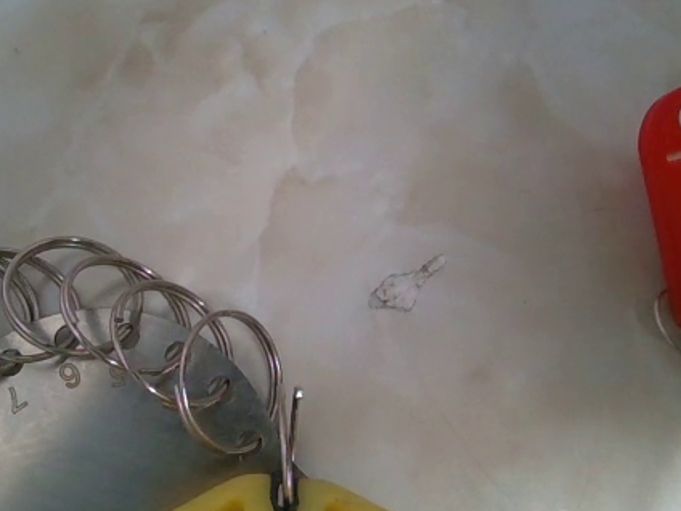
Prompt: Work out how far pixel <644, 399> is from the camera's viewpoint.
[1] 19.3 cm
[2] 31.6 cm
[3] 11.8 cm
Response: [3]

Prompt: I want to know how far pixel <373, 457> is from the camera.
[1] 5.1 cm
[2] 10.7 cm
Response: [2]

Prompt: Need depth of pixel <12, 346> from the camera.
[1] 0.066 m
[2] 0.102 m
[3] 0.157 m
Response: [2]

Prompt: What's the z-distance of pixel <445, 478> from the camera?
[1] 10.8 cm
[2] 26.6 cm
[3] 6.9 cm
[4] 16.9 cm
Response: [1]

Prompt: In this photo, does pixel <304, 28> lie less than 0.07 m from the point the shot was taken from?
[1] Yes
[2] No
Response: [2]

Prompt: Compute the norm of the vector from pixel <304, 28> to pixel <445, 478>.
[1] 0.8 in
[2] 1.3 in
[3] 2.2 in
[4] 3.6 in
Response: [4]

